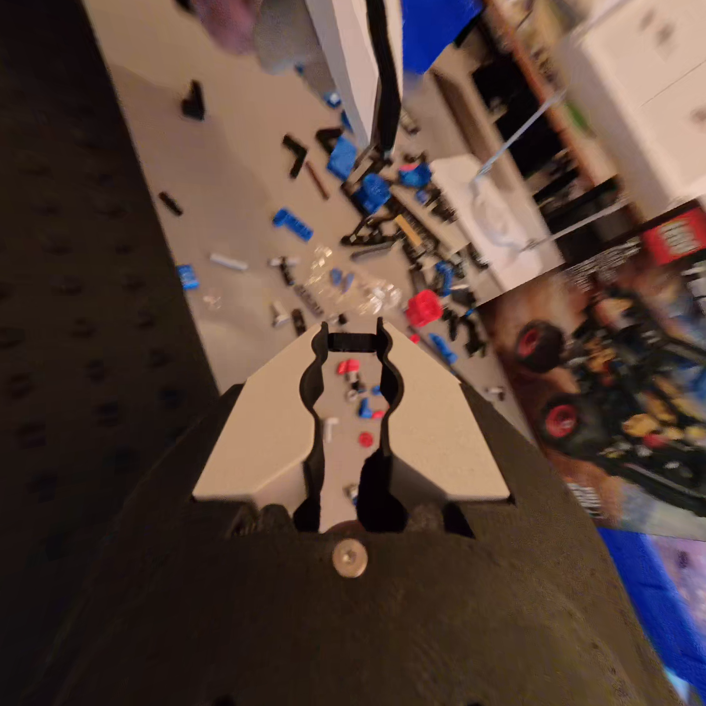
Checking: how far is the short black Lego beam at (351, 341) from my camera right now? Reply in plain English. Maybe 0.138 m.
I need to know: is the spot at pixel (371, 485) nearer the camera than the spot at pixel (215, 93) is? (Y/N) Y
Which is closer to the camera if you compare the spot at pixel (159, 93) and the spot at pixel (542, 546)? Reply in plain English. The spot at pixel (542, 546) is in front.
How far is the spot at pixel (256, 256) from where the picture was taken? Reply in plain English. Close to 0.220 m.
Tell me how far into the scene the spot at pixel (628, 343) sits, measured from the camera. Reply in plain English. 0.256 m, roughly.
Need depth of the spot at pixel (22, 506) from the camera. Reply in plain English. Looks like 0.111 m.
